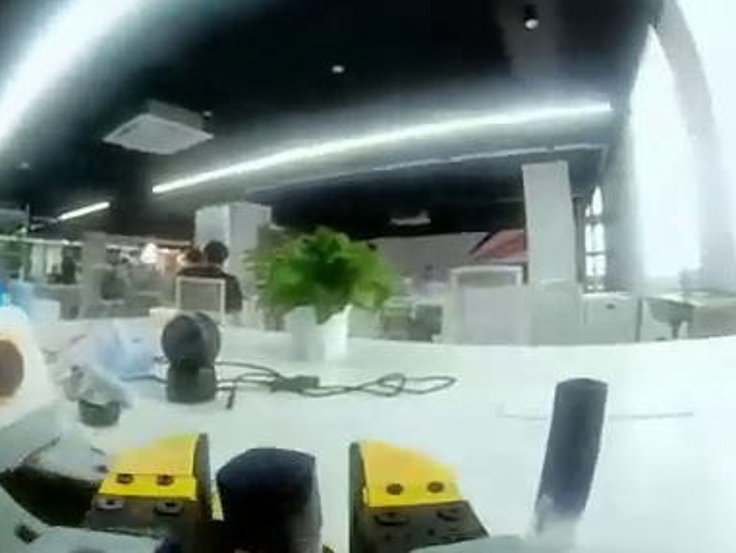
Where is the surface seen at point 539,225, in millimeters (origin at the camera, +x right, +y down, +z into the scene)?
(2160, -589, 4754)

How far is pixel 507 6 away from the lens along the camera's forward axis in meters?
2.163

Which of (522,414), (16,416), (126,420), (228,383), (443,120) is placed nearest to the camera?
(16,416)

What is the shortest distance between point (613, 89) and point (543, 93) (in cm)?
74.5

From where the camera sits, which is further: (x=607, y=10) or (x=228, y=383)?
(x=607, y=10)

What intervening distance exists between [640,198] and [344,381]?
386.7cm

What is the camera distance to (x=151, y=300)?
439.3 cm

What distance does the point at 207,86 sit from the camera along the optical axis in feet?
9.670

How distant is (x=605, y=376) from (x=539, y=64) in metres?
3.025

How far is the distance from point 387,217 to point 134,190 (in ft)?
10.860

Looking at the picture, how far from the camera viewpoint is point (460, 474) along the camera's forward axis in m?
0.365

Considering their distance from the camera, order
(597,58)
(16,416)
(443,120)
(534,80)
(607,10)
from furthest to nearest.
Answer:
(443,120) > (534,80) > (597,58) > (607,10) > (16,416)

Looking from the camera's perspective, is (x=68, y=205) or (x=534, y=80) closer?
(x=534, y=80)

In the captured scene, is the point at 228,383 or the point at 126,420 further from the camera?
the point at 228,383

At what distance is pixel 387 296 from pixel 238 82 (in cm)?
278.3

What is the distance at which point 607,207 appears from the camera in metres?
4.567

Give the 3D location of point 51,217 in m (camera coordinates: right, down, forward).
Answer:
(-4.280, -0.748, 4.308)

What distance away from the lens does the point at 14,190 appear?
3.940 metres

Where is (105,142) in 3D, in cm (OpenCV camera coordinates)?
(-276.6, -142.5, 353.1)

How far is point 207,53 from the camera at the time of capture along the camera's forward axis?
2499mm

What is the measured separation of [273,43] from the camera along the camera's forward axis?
250.9cm

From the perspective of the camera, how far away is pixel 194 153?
421.7cm

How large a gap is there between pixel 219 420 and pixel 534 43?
3153 mm
